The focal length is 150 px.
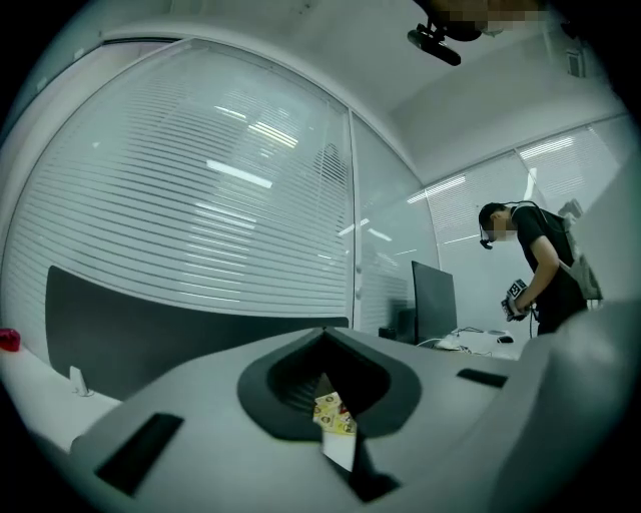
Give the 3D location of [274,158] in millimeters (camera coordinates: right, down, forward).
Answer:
(-154, -325, 439)

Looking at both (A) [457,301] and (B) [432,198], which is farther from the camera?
(B) [432,198]

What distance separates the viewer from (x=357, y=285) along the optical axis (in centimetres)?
52.4

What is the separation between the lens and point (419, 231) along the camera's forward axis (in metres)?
1.072

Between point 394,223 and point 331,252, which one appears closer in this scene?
point 331,252

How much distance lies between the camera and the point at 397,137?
1423 mm

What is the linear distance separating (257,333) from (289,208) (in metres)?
0.344

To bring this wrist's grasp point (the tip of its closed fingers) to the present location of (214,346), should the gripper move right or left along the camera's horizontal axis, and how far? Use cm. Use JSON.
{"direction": "left", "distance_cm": 21.5}

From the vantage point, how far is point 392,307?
0.652 metres

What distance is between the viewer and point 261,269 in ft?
1.167

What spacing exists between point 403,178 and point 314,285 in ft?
4.141

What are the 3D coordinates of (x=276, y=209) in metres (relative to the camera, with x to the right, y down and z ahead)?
(-0.127, -0.134, 0.412)

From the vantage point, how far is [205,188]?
0.303m

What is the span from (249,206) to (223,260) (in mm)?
154

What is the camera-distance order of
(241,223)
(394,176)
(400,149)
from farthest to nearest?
(400,149), (394,176), (241,223)

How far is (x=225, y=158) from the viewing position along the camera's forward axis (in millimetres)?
342

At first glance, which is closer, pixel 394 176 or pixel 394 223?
pixel 394 223

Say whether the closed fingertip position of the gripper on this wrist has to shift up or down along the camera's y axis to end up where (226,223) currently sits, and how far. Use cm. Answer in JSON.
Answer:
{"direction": "up", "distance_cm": 13.2}

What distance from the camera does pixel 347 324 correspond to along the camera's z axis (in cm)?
42.5

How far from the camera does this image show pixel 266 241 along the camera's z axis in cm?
37.7

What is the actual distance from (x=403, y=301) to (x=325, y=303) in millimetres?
519

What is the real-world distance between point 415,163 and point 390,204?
55.46 inches

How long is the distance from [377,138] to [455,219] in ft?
3.615

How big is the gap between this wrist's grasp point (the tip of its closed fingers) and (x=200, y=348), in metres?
0.286

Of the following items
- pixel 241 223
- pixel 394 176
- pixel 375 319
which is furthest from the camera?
pixel 394 176

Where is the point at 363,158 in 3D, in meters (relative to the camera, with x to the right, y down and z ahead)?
(0.244, -0.576, 0.783)

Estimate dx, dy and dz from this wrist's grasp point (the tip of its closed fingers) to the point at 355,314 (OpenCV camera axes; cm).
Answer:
(10.7, 14.4, 38.5)
